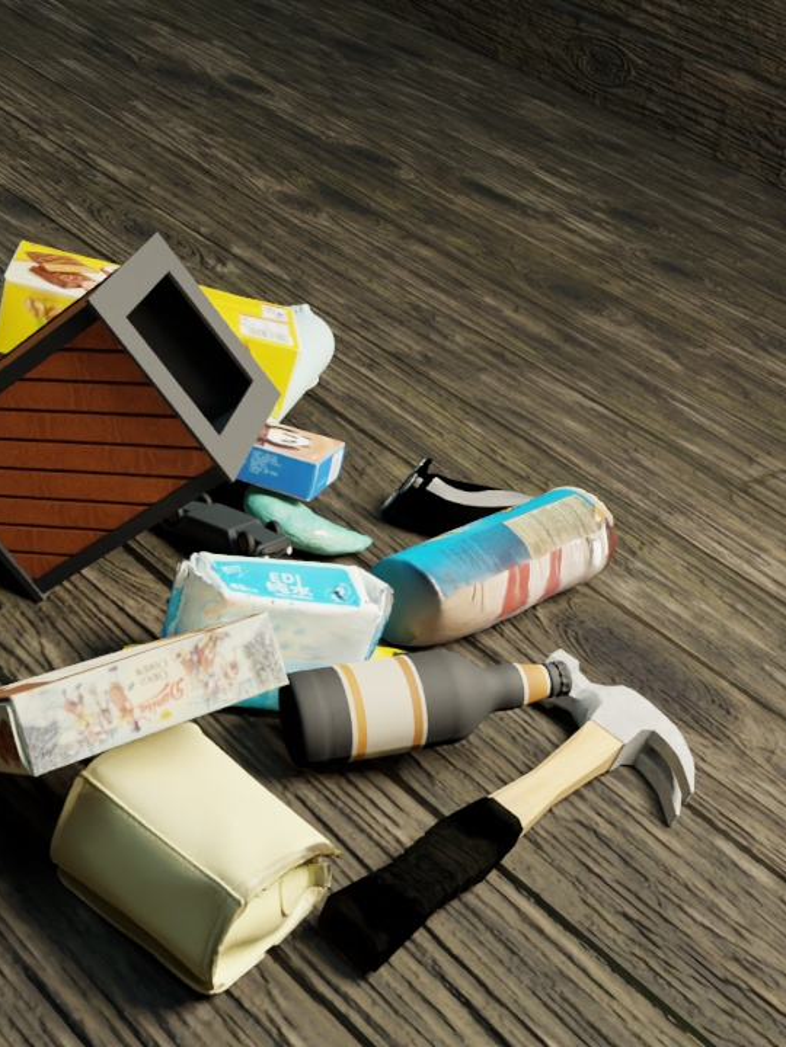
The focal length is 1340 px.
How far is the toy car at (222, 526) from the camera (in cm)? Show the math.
Opposite edges: (174, 513), (288, 555)
Actual size across the view: about 8.9 cm
Size in the image = sqrt((288 - 174)^2 + (555 - 513)^2) = 121 px
Depth = focal length * actual size / size in the image = 1340 * 8.9 / 121 = 98.6 cm
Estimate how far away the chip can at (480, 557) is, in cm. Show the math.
Opposite edges: (384, 628), (616, 535)
Actual size across the view: about 18.8 cm
Size in the image = sqrt((616 - 384)^2 + (628 - 535)^2) = 250 px
Depth = focal length * actual size / size in the image = 1340 * 18.8 / 250 = 100.8 cm
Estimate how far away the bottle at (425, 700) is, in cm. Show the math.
Opposite edges: (281, 724), (571, 676)
Actual size across the view: about 18.2 cm
Size in the image = sqrt((571 - 281)^2 + (724 - 676)^2) = 294 px
Depth = focal length * actual size / size in the image = 1340 * 18.2 / 294 = 83.0 cm
